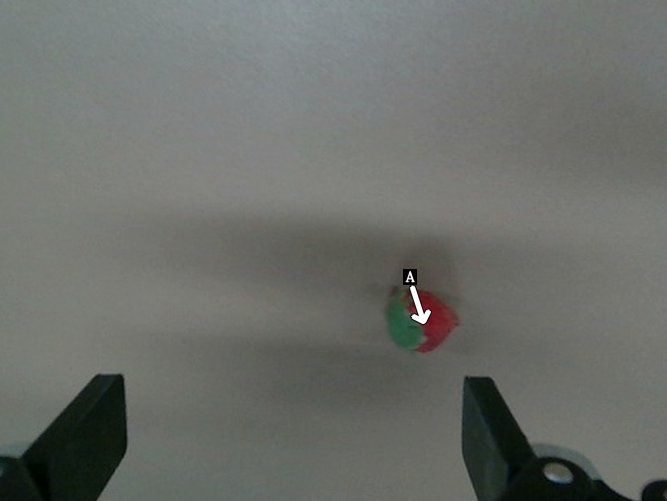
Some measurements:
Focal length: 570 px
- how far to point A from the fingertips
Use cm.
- 11.6 centimetres
